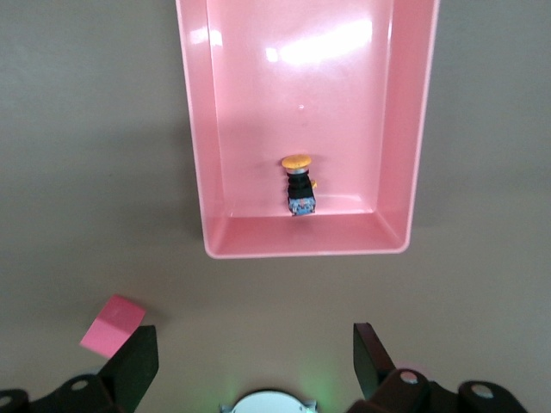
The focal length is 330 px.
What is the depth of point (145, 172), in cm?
46.3
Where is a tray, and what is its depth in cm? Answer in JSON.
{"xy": [302, 239], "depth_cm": 42.8}
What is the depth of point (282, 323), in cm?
56.1
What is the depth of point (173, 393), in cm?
62.1
